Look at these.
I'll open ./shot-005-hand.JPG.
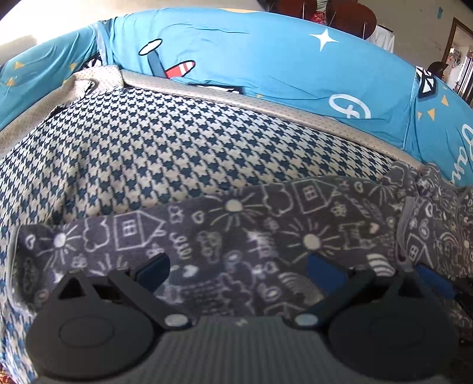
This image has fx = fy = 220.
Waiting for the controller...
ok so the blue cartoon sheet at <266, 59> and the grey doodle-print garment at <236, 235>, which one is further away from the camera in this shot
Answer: the blue cartoon sheet
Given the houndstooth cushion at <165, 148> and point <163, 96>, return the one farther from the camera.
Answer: point <163, 96>
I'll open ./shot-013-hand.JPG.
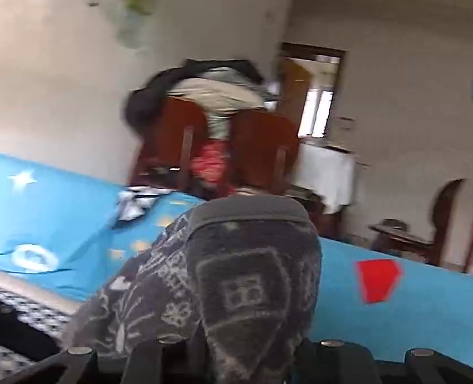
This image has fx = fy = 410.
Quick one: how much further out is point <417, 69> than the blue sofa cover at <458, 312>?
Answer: 344.4 centimeters
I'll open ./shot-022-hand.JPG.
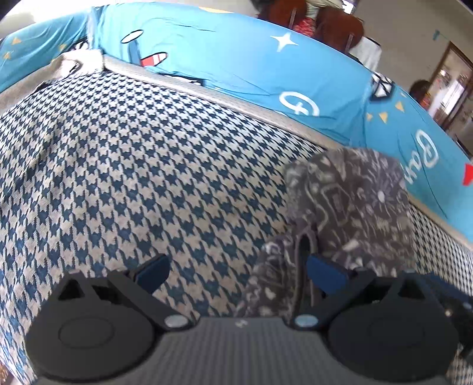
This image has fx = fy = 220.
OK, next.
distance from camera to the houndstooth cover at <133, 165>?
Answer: 24.6 centimeters
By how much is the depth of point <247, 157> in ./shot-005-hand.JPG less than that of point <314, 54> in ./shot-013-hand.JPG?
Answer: 410.6 centimeters
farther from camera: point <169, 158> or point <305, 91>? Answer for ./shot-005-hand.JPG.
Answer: point <305, 91>
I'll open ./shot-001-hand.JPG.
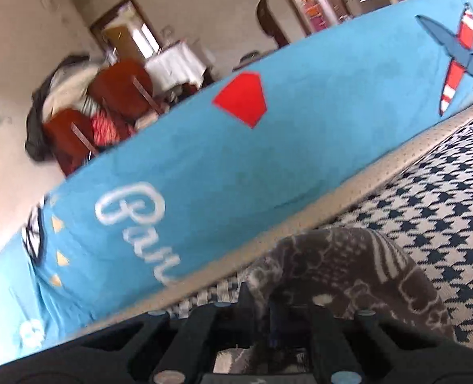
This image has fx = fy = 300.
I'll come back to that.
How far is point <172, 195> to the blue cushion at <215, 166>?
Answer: 5.8 centimeters
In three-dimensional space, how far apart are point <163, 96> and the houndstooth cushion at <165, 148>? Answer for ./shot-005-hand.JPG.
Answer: 15.7 centimeters
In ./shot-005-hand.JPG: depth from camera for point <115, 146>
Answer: 25.6 centimeters
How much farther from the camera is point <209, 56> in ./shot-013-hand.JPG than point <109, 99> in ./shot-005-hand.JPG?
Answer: 221.1 centimeters
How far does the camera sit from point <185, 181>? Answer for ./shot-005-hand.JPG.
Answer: 23.7 centimeters
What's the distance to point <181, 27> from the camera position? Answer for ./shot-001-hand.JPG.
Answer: 339.2 centimeters
